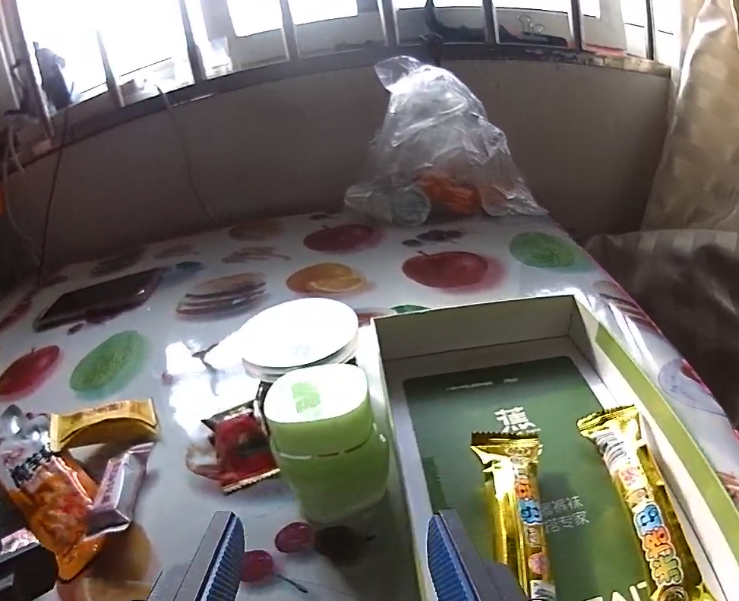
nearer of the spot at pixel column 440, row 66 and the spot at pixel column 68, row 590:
the spot at pixel column 68, row 590
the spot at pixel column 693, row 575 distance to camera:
0.13 m
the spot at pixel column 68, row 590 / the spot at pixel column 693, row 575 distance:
0.31 m
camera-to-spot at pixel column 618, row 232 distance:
0.70 m
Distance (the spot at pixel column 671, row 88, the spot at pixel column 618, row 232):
0.27 m
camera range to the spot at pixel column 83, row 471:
0.24 m
